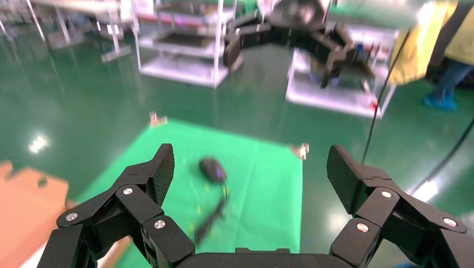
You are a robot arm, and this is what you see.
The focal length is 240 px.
<question>How wide is the mouse, so I know how far to open the claw?</question>
<answer>Side to side, the width of the mouse is about 5.4 centimetres.</answer>
<question>The mouse length?</question>
<answer>Measured end to end, the mouse is approximately 9.4 centimetres.</answer>
<question>Camera-to-mouse range?</question>
<answer>The distance between the lens and the mouse is 69.0 centimetres.</answer>
